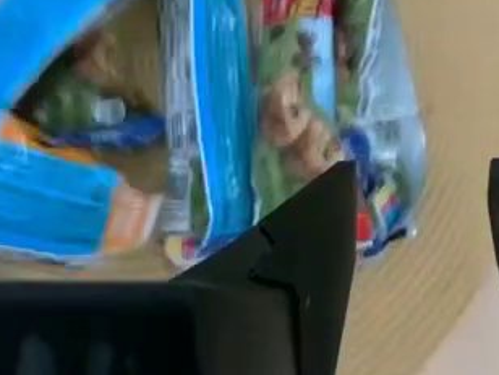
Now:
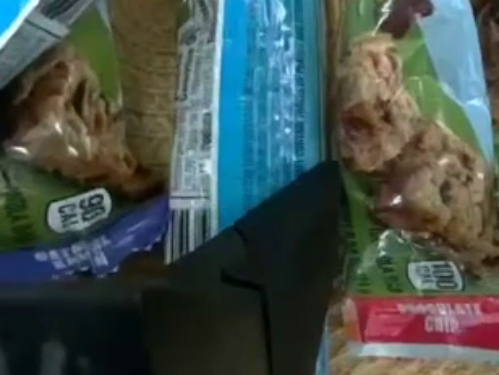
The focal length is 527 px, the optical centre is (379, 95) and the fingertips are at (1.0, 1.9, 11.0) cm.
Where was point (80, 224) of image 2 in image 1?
[106, 117]
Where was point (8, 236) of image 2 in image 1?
[72, 120]
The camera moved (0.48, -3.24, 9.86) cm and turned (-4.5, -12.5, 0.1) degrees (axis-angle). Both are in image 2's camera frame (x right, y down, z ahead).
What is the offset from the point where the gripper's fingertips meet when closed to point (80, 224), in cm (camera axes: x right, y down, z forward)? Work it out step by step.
Same point in image 1: (106, 117)
Lens distortion: small
Without the rotation = (106, 117) rotated by (4.5, 12.5, -0.1) degrees = (239, 76)
Disparity in x = 239 - 80 = 159 px
Pixels from centre = 239 - 379 = -140 px
Depth = (focal length · move right - pixels from centre · move ahead) / disparity = (527 · 0.48 - (-140) · 9.86) / 159 = (252.96 - (-1380.4)) / 159 = 1633.36 / 159 = 10.3 cm
Right of the camera = (x - centre x) · depth / focal length = (80 - 379) · 10.3 / 527 = -5.8 cm
Down from the camera = (y - centre y) · depth / focal length = (224 - 95) · 10.3 / 527 = 2.5 cm
Offset = (right, down, depth) - fingertips = (-5.8, 2.5, 10.3) - (1.0, 1.9, 11.0) = (-6.8, 0.6, -0.7) cm
Between the fingers? no
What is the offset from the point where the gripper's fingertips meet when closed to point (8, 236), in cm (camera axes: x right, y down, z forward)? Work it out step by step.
Same point in image 1: (72, 120)
Lens distortion: small
Without the rotation = (72, 120) rotated by (4.5, 12.5, -0.1) degrees = (211, 78)
Disparity in x = 211 - 8 = 203 px
Pixels from centre = 211 - 379 = -168 px
Depth = (focal length · move right - pixels from centre · move ahead) / disparity = (527 · 0.48 - (-168) · 9.86) / 203 = (252.96 - (-1656.48)) / 203 = 1909.44 / 203 = 9.4 cm
Right of the camera = (x - centre x) · depth / focal length = (8 - 379) · 9.4 / 527 = -6.6 cm
Down from the camera = (y - centre y) · depth / focal length = (236 - 95) · 9.4 / 527 = 2.5 cm
Offset = (right, down, depth) - fingertips = (-6.6, 2.5, 9.4) - (1.0, 1.9, 11.0) = (-7.6, 0.6, -1.6) cm
Between the fingers? no
